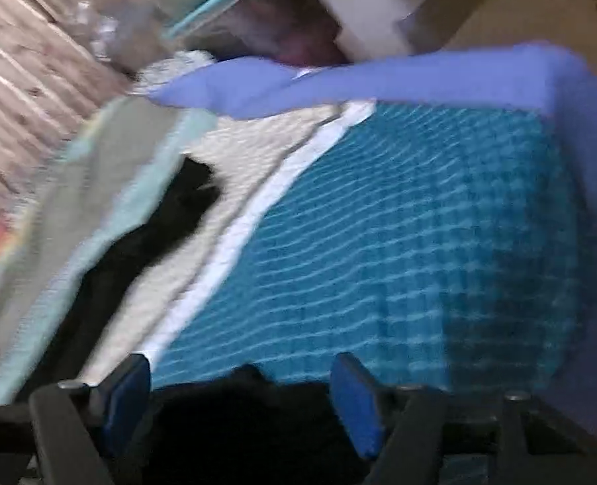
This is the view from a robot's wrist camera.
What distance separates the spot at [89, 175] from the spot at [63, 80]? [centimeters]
About 78.9 cm, straight-line.

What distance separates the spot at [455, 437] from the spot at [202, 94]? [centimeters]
About 51.1 cm, straight-line.

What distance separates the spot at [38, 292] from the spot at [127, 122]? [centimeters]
About 24.9 cm, straight-line.

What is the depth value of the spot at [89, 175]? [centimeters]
60.5 cm or so.

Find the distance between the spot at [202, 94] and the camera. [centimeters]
The camera is 53.2 cm from the spot at [202, 94].

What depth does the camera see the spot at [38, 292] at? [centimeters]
Maybe 55.7 cm.

